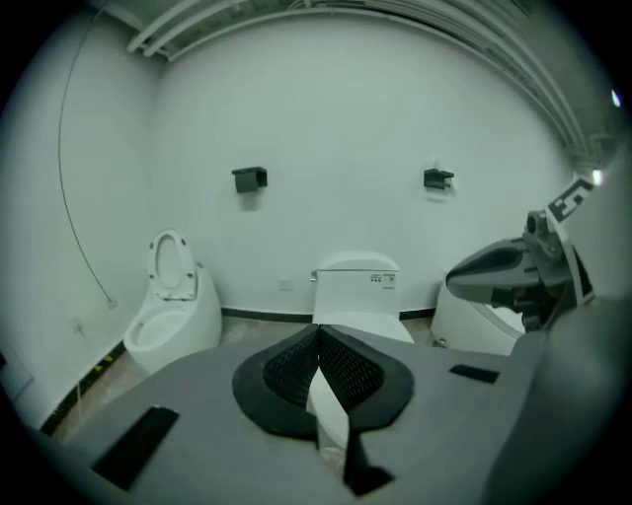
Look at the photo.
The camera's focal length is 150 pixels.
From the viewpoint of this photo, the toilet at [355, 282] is 0.65 m away.
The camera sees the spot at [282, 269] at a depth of 0.99 m.
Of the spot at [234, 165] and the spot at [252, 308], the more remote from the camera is the spot at [252, 308].
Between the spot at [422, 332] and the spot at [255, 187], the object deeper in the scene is the spot at [422, 332].
